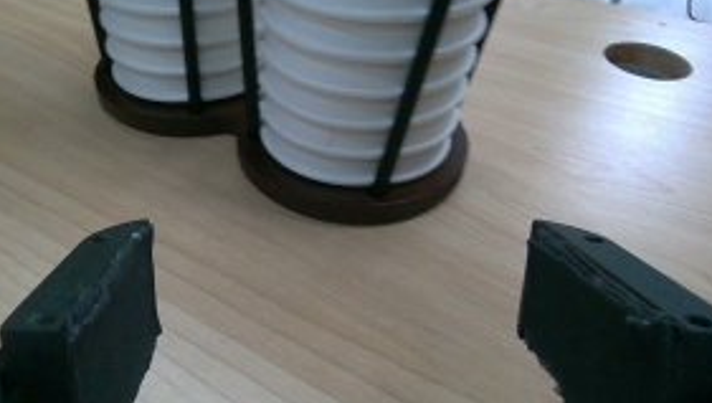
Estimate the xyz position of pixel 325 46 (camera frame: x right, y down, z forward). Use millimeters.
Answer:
(-11, -53, 190)

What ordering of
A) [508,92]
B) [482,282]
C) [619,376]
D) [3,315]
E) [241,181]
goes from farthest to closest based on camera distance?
[508,92]
[241,181]
[482,282]
[3,315]
[619,376]

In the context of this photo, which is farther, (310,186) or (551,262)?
(310,186)

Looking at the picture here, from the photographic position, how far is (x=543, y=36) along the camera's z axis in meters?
0.385

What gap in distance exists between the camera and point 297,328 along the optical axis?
0.191 meters

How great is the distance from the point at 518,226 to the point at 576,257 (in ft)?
0.506

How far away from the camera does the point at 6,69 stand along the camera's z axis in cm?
29.9

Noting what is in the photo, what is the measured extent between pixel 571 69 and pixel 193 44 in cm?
23.1

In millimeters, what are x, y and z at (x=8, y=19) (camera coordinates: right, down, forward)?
(-232, -123, 346)

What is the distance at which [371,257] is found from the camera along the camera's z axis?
0.719ft

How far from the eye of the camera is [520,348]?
0.640ft

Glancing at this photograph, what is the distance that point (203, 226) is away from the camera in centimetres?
22.2

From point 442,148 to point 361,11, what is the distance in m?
0.083

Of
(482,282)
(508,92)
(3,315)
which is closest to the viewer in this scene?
(3,315)

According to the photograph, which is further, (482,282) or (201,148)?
(201,148)

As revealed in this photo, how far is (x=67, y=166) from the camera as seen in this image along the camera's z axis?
24.2 cm

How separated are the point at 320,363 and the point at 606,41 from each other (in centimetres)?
31.1

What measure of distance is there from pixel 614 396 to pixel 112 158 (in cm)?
23.1

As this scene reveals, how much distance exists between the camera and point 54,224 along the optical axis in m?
0.214

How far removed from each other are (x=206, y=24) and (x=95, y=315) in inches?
7.83

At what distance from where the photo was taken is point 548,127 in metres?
0.301

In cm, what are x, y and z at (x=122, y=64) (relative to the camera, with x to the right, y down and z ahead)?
(-11.4, -6.7, 25.9)

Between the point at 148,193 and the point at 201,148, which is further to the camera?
the point at 201,148
